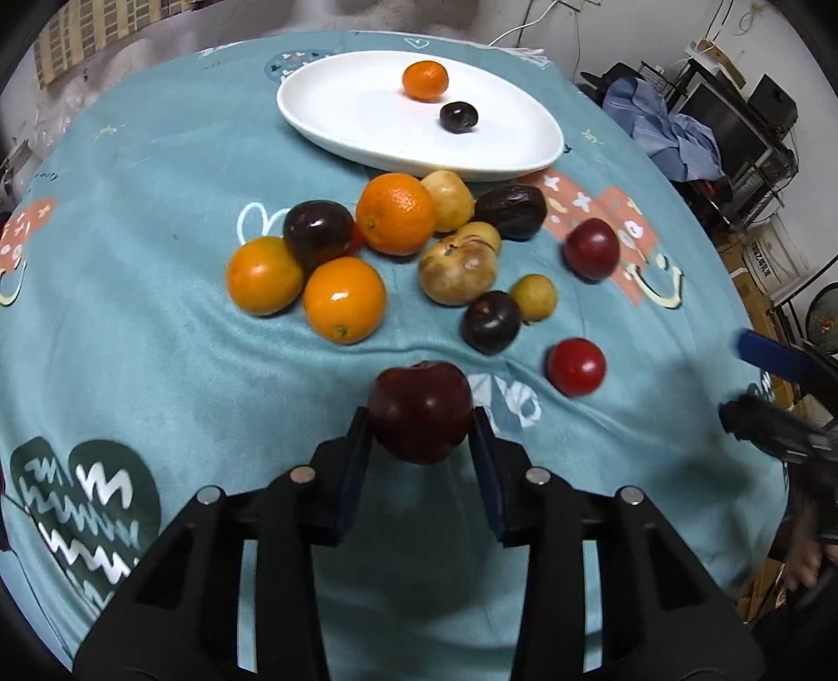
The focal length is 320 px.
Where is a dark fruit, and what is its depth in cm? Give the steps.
Position in the image: (420, 405)
Endpoints: (368, 412), (471, 412)
Apparent size = 471 − 368 = 103 px
Real size ≈ 3.6 cm
Distance = focal length × real size ÷ apparent size = 320 × 3.6 ÷ 103 = 11.2 cm
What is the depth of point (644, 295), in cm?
20.7
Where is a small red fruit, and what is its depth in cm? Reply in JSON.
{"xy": [577, 365], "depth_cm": 14.6}
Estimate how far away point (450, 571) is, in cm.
11.4
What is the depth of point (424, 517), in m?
0.124
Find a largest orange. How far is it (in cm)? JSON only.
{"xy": [394, 213], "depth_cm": 15.0}
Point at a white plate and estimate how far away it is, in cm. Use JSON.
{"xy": [347, 102], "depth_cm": 23.8}
